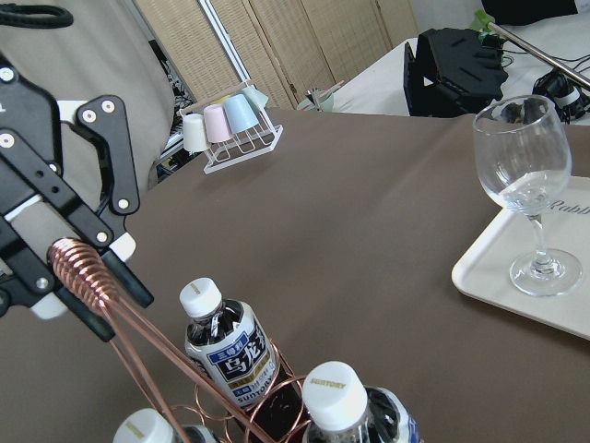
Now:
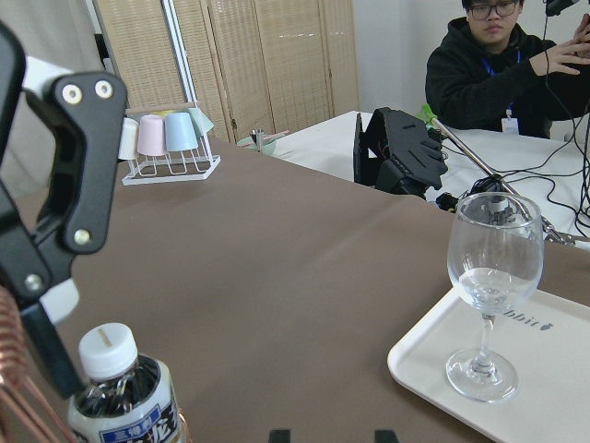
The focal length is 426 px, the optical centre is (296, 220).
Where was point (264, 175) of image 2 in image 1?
[324, 132]
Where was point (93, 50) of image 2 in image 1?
[152, 58]
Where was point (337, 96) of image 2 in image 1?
[392, 26]
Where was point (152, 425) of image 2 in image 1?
[243, 346]
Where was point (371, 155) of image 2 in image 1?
[426, 83]
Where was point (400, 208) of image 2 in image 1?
[458, 130]
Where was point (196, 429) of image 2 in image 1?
[297, 359]
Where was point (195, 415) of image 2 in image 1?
[293, 348]
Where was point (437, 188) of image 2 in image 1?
[498, 99]
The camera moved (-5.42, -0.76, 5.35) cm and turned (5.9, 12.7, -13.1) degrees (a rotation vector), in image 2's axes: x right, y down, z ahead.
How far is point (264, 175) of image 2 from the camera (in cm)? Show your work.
In image 1: (324, 132)
Lens distortion: small
Without the rotation = (324, 132) rotated by (-5.9, -12.7, 13.1) degrees = (244, 174)
Parallax in x = 244 - 264 = -20 px
Pixels from centre = 244 - 296 = -52 px
Depth = (focal length * move right - pixels from centre * move ahead) / parallax = (426 * (-5.42) - (-52) * 5.35) / (-20) = (-2308.92 - (-278.2)) / (-20) = -2030.72 / (-20) = 101.5 cm
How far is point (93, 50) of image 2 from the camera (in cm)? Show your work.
In image 1: (152, 58)
Lens distortion: small
Without the rotation = (152, 58) rotated by (-5.9, -12.7, 13.1) degrees = (85, 53)
Parallax in x = 85 - 93 = -8 px, too small to triangulate
Depth ≈ 172.0 cm
